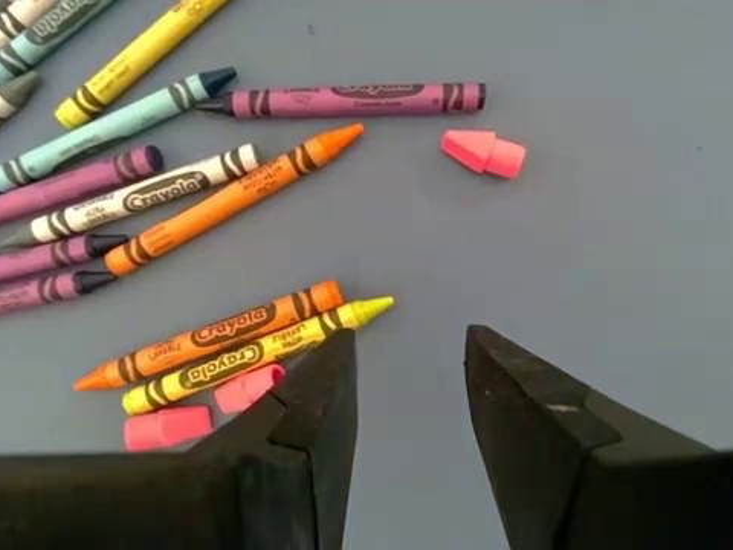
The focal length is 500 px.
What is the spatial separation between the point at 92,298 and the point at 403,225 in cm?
10.6

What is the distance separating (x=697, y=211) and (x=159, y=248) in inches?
6.64

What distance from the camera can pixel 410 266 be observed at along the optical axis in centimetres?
15.8

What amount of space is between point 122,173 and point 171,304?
0.147 feet

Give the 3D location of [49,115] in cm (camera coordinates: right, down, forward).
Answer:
(-10.7, -5.4, 16.5)

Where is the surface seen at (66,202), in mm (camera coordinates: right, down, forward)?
(-99, -24, 162)

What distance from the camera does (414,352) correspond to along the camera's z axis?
0.16m

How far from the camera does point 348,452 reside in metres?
0.09

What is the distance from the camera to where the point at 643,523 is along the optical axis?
48mm

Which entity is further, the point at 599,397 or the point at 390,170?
the point at 390,170

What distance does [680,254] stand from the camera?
0.15m

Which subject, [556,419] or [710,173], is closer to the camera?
[556,419]

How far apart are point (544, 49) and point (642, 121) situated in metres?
0.04

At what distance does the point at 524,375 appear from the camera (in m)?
0.08

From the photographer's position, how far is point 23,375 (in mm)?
164

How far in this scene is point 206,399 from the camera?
0.521 feet

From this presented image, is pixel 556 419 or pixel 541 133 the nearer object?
pixel 556 419

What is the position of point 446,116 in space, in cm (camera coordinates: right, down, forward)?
(2.6, -5.1, 15.9)

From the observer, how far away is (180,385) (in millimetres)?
154

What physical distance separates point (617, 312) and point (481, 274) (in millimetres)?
44

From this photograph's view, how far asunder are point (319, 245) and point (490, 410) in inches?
3.43
